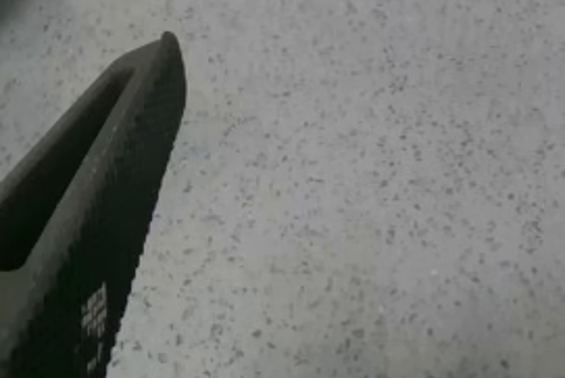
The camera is 0.261 m above the counter.
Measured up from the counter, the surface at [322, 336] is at 0.000 m.
